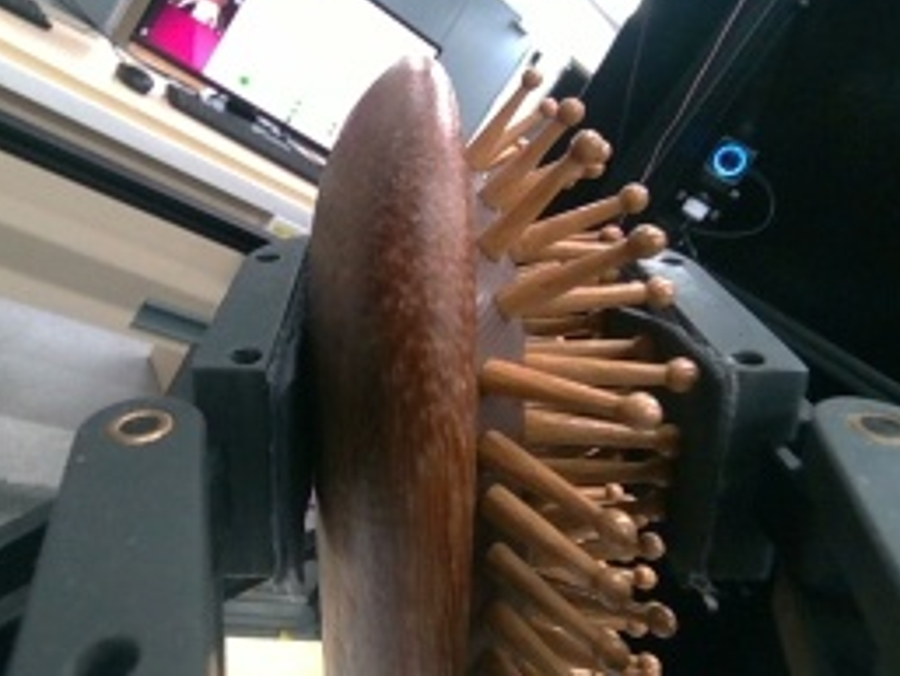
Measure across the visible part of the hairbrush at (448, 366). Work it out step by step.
Physical size ~ 4.2 cm
Opposite edges: (309, 368), (691, 364)
Apparent size = sqrt((691 - 309)**2 + (368 - 364)**2) = 382 px
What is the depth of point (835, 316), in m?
1.237
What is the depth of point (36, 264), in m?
1.344
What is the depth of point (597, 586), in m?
0.077
